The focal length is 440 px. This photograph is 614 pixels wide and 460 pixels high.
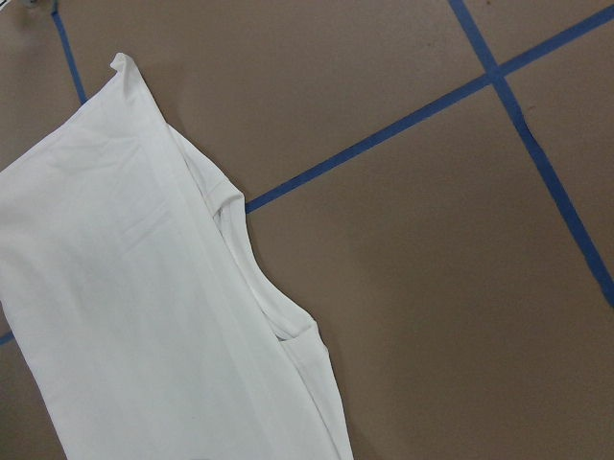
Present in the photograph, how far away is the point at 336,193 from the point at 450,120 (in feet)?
0.374

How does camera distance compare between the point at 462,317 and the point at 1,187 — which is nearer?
the point at 462,317

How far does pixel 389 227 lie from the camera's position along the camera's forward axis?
382mm

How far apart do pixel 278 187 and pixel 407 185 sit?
12.1 cm

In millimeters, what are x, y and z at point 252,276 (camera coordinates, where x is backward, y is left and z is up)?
(-423, 53, -46)

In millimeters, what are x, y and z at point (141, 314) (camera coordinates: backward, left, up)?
(-470, 177, -92)

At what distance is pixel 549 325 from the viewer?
334mm

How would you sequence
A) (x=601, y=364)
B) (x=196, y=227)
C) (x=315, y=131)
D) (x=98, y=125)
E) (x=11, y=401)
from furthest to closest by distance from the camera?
(x=11, y=401)
(x=98, y=125)
(x=196, y=227)
(x=315, y=131)
(x=601, y=364)

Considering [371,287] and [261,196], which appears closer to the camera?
[371,287]

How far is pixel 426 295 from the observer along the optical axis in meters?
0.367

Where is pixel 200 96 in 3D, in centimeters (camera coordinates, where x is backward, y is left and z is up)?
(-46.1, 11.1, 13.8)

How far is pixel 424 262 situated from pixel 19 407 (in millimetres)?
512

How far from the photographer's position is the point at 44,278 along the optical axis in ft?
1.728

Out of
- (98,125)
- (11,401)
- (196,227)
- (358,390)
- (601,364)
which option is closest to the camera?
(601,364)

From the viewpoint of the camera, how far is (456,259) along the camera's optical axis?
36.1cm

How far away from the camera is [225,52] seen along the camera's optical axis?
45.3 cm

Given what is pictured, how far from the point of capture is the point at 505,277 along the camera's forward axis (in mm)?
347

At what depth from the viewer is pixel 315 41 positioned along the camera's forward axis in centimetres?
41.7

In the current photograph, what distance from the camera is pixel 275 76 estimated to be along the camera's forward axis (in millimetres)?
431

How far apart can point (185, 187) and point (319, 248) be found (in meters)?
0.159

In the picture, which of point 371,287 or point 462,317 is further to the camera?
point 371,287

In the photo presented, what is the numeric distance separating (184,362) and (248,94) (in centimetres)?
27.6

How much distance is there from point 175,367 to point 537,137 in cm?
39.2
